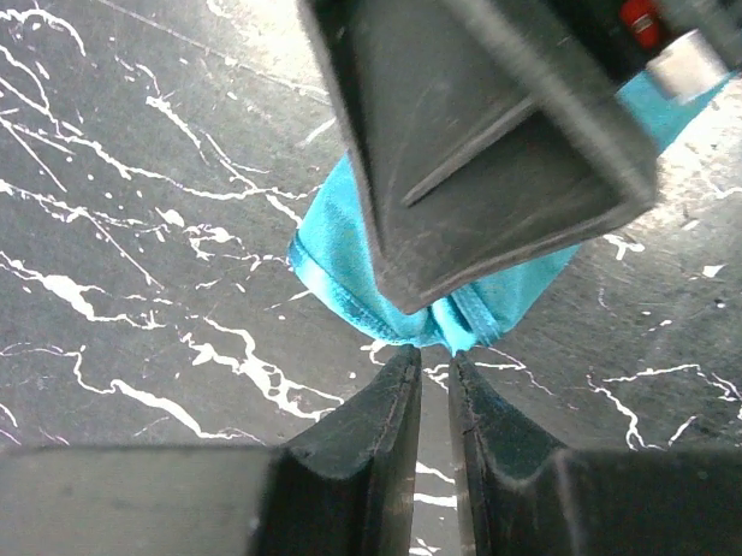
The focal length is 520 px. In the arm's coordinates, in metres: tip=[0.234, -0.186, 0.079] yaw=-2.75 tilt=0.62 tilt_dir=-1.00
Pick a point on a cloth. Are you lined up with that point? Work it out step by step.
Cloth: pixel (480, 312)
Spot straight below the gripper: (455, 295)
Gap right in the image: about 0.012 m
Gap up in the image: about 0.002 m
Image right, in the arm's axes = (cos(yaw), sin(yaw)) = (cos(-2.75), sin(-2.75)) = (-0.924, -0.382)
Image up, in the arm's axes = (-sin(yaw), cos(yaw)) = (0.382, -0.924)
Move = gap right * image right + gap up * image up = 0.012 * (-0.924, -0.382) + 0.002 * (0.382, -0.924) = (-0.010, -0.006) m
Goal = tip + move = (0.234, -0.186) + (-0.010, -0.006) = (0.224, -0.192) m
Length of the move = sqrt((-0.010)^2 + (-0.006)^2) = 0.012 m
Lined up (within 0.02 m)? 0.012 < 0.02, so yes
